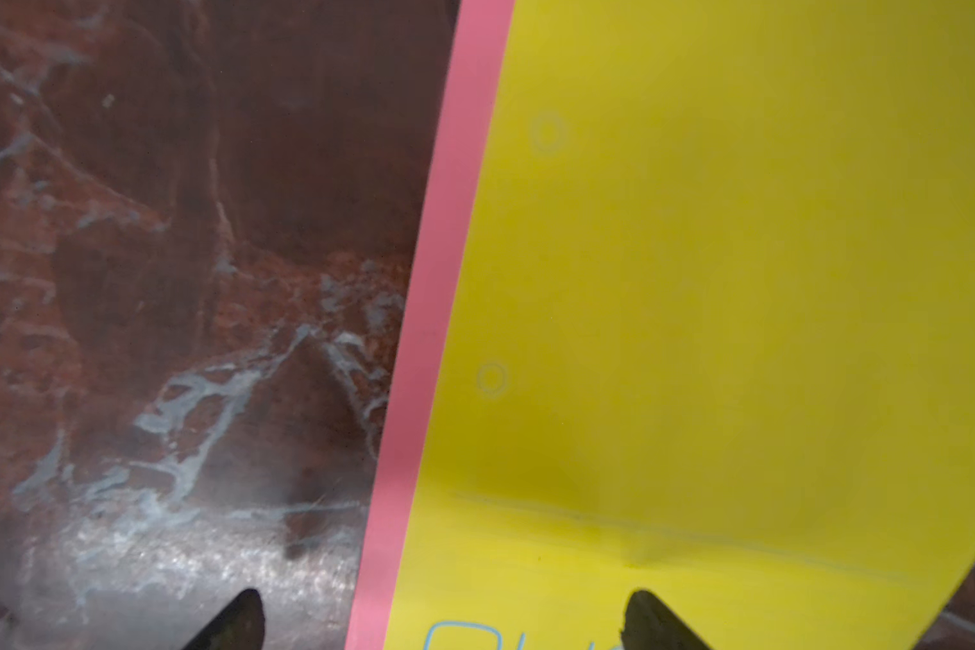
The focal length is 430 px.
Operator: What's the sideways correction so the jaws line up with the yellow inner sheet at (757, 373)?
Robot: Probably 7.4cm right.
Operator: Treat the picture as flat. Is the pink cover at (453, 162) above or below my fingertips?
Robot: In the picture, the pink cover at (453, 162) is above the fingertips.
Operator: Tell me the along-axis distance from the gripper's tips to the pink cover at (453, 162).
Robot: Looks like 3.4cm.
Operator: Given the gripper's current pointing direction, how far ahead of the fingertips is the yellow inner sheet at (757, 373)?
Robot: Estimated 2.9cm.
